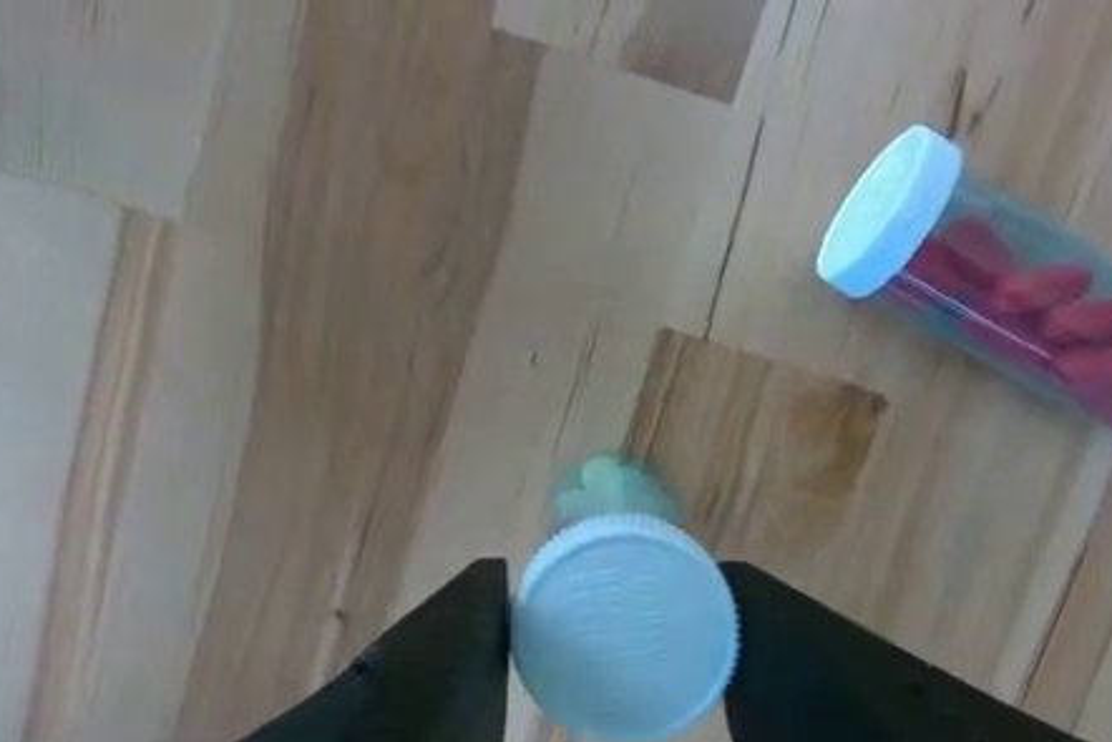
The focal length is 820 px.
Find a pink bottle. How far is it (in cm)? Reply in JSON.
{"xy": [1030, 285], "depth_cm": 13.5}
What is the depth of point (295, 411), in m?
0.158
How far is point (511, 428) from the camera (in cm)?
15.8
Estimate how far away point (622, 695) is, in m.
0.090
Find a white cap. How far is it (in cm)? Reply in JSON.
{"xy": [620, 627], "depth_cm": 8.9}
